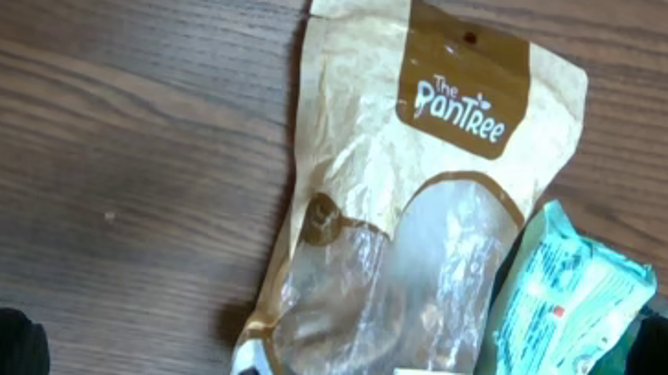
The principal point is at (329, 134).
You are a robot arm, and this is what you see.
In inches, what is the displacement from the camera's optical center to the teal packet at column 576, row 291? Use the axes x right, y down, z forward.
(4.9, 3.1, 11.6)
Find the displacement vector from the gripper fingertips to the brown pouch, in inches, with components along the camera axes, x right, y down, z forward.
(1.9, -1.8, 6.6)
